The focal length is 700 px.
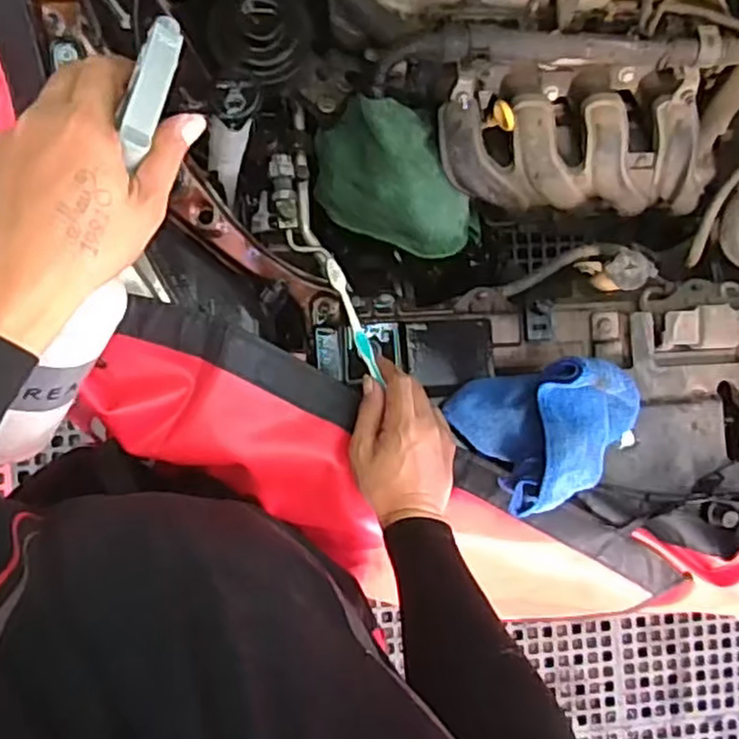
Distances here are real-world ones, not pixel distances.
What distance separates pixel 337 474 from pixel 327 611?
0.670 ft

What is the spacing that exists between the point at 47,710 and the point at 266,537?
0.213 m

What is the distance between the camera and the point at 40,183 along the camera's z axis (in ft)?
1.121

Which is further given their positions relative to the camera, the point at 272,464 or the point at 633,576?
the point at 633,576

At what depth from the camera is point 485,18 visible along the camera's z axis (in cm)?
74.3

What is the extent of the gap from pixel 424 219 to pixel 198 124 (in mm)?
397

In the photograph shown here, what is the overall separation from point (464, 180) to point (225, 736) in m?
0.599

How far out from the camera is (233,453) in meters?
0.620

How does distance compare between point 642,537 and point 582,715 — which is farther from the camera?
point 582,715

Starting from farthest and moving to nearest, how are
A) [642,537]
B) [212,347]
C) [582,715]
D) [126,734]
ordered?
1. [582,715]
2. [642,537]
3. [212,347]
4. [126,734]

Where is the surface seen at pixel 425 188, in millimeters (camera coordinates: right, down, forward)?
(60, -193, 747)

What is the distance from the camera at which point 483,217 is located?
876 millimetres

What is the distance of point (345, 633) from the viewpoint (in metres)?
0.425

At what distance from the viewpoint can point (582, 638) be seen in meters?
1.425

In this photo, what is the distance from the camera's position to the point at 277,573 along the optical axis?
0.439 meters

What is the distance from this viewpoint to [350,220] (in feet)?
2.760

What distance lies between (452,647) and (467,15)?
621 millimetres

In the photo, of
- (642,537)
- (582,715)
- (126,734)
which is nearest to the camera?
(126,734)

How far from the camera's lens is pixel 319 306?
0.720 metres

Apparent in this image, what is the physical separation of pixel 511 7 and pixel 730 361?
1.434 feet

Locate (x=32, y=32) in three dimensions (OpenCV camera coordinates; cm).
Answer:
(-26.2, -26.2, 54.6)

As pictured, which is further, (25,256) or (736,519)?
(736,519)

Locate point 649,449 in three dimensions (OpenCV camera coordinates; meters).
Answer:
(0.287, 0.082, 0.722)
